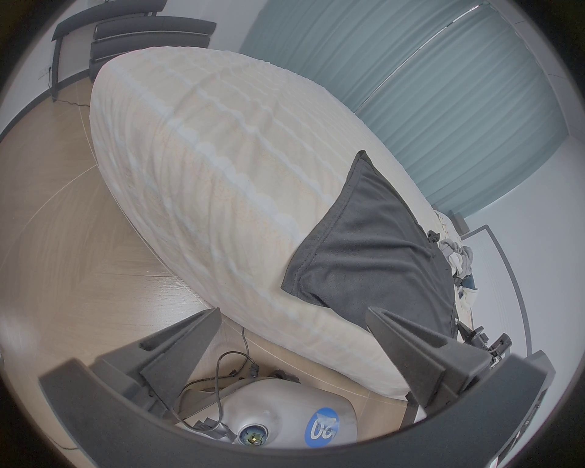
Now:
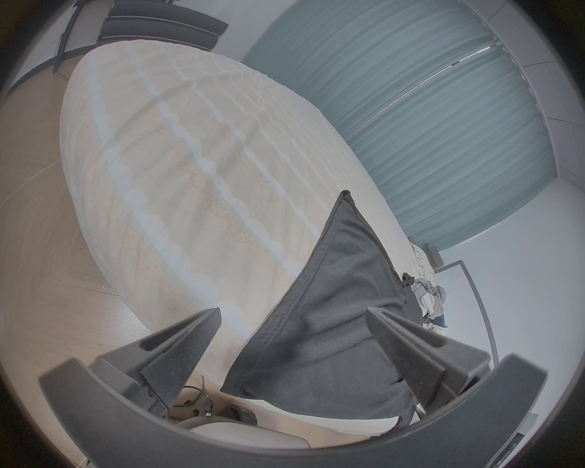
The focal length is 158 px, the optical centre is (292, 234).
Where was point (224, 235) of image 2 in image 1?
[275, 171]
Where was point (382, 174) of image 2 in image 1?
[396, 144]
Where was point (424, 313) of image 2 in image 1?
[453, 272]
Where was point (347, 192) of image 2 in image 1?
[363, 152]
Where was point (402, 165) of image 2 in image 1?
[416, 132]
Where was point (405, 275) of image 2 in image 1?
[430, 232]
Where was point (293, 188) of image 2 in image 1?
[317, 147]
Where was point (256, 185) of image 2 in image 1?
[289, 142]
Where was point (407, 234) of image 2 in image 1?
[429, 201]
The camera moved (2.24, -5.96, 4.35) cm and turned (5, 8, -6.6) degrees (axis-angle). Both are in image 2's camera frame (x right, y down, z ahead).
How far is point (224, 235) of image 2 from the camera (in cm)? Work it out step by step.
Same point in image 1: (275, 171)
Lens distortion: small
Corrected for the turn = (275, 171) rotated by (-5, -8, 6.6) degrees = (260, 183)
Parallax in y = 183 - 235 = -52 px
Pixels from centre = 183 - 234 = -51 px
Depth = (focal length · move down - pixels from centre · move ahead) / parallax = (158 · (-5.96) - (-51) · 4.35) / (-52) = (-941.68 - (-221.85)) / (-52) = -719.83 / (-52) = 13.8 cm
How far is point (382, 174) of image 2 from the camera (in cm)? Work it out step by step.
Same point in image 1: (396, 144)
Lens distortion: too large to triangulate
Estimated depth ≈ 138.8 cm
